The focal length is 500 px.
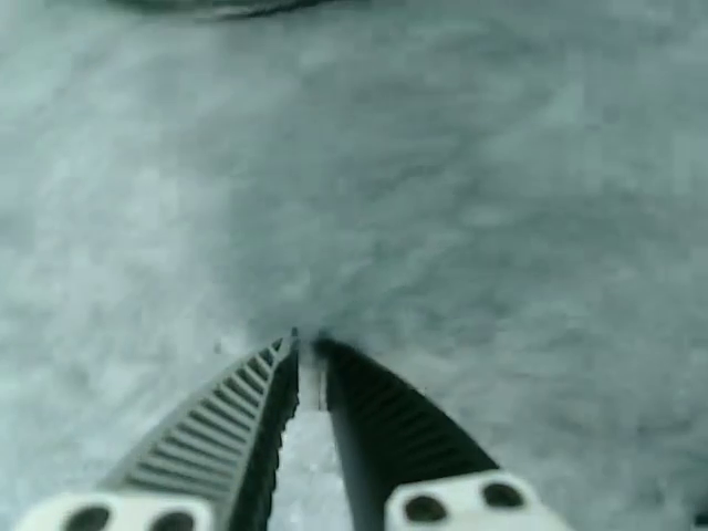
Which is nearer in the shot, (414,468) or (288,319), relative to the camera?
(414,468)

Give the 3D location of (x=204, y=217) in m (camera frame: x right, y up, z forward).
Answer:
(-0.038, 0.012, 0.137)

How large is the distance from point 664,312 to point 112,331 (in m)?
0.15

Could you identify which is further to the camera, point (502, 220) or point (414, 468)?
point (502, 220)

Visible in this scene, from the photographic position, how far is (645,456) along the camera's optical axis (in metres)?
0.13

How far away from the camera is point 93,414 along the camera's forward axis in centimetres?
15.3

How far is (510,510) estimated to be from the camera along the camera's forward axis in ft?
0.27

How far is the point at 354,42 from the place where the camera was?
120 millimetres

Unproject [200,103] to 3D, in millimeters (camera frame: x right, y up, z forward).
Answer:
(-36, 40, 128)

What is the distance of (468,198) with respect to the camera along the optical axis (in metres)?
0.13

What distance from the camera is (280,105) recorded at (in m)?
0.13

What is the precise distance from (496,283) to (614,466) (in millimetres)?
59

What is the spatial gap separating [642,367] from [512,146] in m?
0.06

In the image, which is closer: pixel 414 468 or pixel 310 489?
pixel 414 468

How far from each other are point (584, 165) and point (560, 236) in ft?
0.06

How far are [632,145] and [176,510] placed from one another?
0.386ft

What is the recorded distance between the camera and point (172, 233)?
13.9 centimetres

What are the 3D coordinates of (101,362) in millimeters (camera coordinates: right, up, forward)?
(-72, -30, 151)

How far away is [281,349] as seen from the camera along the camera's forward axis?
125mm

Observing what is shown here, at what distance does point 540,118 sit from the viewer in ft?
0.40
